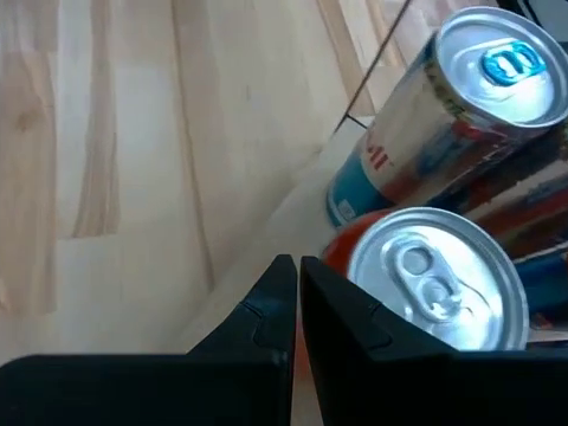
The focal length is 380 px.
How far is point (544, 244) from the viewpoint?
0.549 ft

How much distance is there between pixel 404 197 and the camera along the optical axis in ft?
0.600

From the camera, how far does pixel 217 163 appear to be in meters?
0.299

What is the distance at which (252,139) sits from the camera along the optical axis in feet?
1.026

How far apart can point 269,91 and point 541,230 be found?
0.778ft

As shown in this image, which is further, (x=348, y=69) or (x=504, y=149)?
(x=348, y=69)

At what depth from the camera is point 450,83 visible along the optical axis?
12.8cm

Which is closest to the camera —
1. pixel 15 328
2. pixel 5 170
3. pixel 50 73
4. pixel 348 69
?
pixel 15 328

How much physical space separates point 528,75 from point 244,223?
197 millimetres

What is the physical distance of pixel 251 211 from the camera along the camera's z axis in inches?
11.43

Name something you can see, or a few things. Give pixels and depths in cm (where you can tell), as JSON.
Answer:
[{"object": "red can", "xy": [359, 278]}, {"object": "blue-topped can", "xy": [502, 65], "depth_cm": 13.5}]

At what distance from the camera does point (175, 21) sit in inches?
13.51

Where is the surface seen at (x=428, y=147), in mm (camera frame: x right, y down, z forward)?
(56, -25, 150)

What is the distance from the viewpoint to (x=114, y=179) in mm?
280

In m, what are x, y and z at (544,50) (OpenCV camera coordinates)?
(0.095, -0.059, 0.142)

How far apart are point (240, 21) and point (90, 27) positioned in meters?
0.133

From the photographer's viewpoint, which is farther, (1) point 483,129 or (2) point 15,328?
(2) point 15,328
